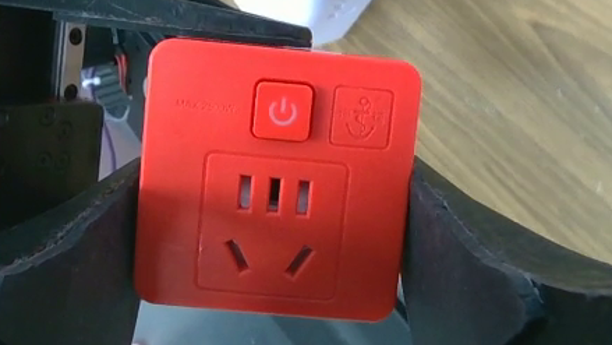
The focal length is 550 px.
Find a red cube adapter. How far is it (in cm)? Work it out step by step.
Pixel: (280, 150)
Endpoints: (262, 311), (287, 49)
Span in the image = sqrt((287 - 262)**2 + (311 - 49)**2) = 263 px
Actual span ~ 5.8 cm
Distance = focal length * actual span / span in the image = 550 * 5.8 / 263 = 12.1 cm
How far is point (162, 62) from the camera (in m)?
0.119
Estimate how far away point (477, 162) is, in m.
0.287
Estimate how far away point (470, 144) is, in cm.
28.6
